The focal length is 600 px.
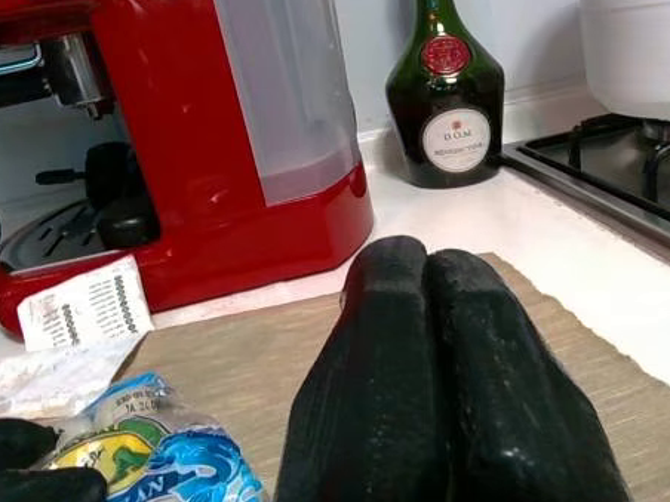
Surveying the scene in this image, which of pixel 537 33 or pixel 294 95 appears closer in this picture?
pixel 294 95

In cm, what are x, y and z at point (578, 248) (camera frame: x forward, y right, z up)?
(35.6, 15.0, 0.2)

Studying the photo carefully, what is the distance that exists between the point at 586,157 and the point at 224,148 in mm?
299

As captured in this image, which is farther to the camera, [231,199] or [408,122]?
[408,122]

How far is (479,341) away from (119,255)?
1.162 ft

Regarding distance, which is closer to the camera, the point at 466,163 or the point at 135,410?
the point at 135,410

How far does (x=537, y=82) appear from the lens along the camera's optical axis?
59.5cm

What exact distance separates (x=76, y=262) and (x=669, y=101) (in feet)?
1.362

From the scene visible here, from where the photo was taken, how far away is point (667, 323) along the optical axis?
0.262 metres

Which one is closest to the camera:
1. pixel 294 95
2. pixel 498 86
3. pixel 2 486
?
pixel 2 486

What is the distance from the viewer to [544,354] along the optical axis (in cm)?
6.8

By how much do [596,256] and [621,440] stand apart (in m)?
0.161

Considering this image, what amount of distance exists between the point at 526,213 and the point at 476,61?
14.1 cm

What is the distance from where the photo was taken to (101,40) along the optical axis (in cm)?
34.0

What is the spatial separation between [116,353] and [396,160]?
0.344 m

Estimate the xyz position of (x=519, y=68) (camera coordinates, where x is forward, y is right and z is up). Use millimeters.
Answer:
(589, 190, 188)

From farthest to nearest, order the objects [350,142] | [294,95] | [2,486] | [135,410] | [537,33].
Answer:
[537,33], [350,142], [294,95], [135,410], [2,486]

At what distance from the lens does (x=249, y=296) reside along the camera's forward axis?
391 millimetres

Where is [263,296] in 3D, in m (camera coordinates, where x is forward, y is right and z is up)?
(0.387, -0.046, -0.029)

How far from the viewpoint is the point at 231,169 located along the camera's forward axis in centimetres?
37.0

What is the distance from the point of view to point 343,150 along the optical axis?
0.405 metres

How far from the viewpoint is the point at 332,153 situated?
0.392 meters

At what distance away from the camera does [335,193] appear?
39.8 cm
